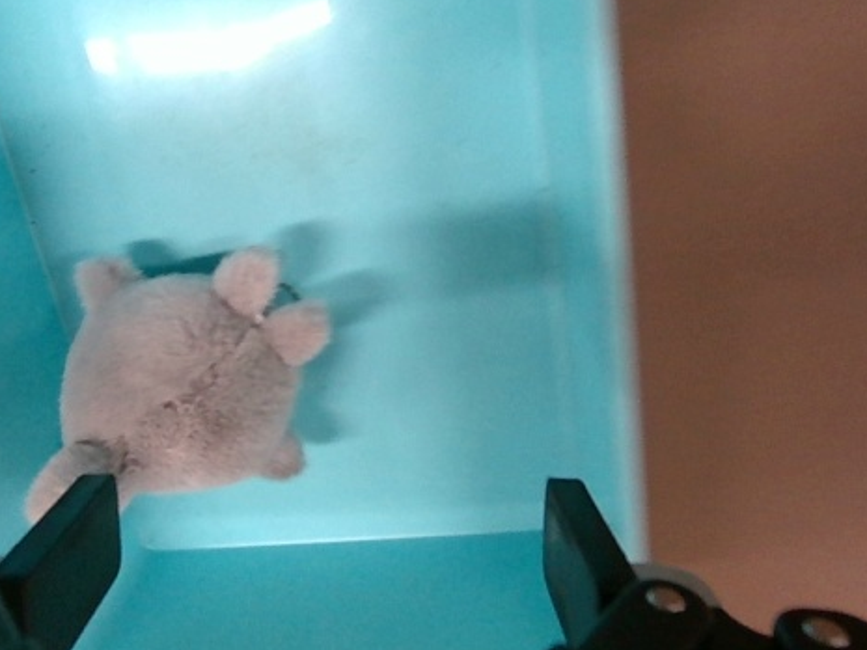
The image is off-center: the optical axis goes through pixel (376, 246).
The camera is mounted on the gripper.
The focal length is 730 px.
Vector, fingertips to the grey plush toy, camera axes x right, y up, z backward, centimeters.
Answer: (-5.9, 1.6, -9.2)
